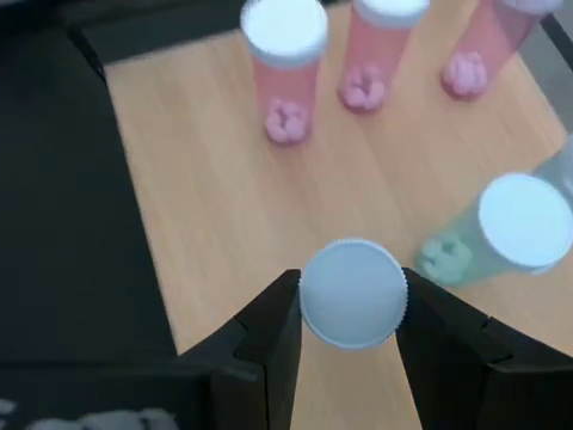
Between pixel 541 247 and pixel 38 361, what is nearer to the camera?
pixel 541 247

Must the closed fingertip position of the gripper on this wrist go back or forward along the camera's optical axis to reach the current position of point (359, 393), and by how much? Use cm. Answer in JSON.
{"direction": "forward", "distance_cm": 3.7}

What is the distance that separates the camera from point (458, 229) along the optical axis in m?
0.121

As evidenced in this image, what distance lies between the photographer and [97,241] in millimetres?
316

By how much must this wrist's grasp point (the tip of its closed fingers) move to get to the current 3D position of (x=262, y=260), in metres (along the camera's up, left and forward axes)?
(0.000, 0.026, 0.052)

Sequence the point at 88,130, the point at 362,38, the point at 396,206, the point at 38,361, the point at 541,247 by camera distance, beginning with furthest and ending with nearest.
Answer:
the point at 88,130
the point at 38,361
the point at 396,206
the point at 362,38
the point at 541,247

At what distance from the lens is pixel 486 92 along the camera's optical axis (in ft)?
0.602

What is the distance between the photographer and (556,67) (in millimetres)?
1134

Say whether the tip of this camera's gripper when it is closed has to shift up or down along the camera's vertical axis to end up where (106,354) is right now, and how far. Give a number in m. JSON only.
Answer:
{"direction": "down", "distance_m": 0.083}

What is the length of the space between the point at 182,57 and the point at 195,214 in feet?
0.264

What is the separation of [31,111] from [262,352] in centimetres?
38.2

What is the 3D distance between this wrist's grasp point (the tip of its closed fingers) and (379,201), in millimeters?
69

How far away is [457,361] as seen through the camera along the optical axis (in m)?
0.065

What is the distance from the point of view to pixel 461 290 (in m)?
0.155

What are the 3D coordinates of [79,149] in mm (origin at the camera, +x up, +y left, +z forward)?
(56, 177, 340)

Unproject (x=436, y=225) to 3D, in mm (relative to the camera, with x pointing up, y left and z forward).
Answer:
(-4, -66, 165)

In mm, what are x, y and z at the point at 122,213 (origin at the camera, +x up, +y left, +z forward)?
(1, 133, 322)

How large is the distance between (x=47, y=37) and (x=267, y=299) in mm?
412

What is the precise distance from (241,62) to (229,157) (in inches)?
1.99

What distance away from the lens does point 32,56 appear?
0.369 meters

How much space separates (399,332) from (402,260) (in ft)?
0.232

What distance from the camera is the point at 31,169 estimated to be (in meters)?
0.335

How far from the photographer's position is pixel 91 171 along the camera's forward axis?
13.13 inches

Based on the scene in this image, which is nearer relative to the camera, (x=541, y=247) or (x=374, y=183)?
(x=541, y=247)

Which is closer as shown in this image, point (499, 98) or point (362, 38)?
point (362, 38)

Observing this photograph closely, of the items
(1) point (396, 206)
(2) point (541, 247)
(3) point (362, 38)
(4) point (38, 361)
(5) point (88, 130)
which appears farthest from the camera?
(5) point (88, 130)

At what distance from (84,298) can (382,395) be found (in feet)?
0.814
